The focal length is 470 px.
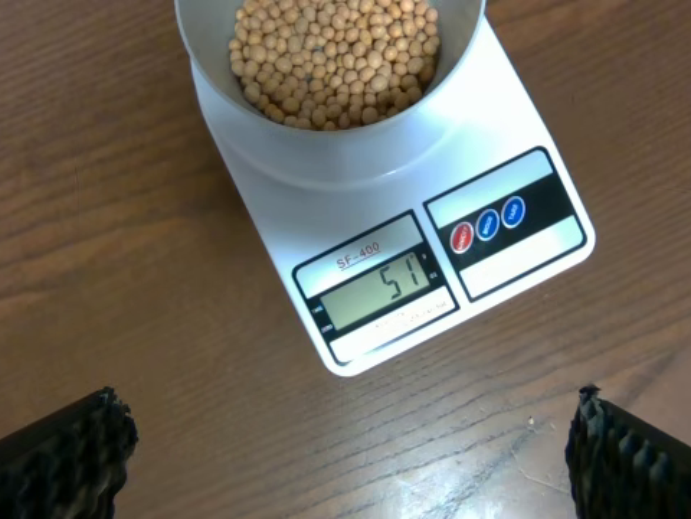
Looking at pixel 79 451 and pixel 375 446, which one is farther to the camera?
pixel 375 446

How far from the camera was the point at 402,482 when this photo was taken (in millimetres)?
239

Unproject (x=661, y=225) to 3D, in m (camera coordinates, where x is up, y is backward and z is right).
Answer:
(0.018, -0.244, 0.169)

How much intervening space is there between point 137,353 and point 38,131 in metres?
0.138

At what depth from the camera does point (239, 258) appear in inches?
9.99

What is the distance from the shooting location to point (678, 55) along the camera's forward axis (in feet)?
0.825

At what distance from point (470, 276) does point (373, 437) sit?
0.097 m

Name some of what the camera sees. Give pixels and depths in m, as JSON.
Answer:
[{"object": "pale blue-grey bowl", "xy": [320, 152], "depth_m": 0.207}, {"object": "white digital scale", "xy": [521, 267], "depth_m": 0.231}]

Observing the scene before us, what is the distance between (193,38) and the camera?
180 millimetres

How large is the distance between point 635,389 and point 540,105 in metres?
0.159

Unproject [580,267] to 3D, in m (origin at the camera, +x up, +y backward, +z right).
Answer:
(-0.004, -0.244, 0.125)

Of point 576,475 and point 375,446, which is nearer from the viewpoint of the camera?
point 576,475

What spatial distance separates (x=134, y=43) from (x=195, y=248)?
0.124 metres

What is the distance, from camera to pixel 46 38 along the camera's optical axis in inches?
10.64

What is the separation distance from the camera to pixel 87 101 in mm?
266

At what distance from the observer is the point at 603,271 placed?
24.4 centimetres

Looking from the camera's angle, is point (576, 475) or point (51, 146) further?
point (51, 146)

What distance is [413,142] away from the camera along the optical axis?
0.713ft
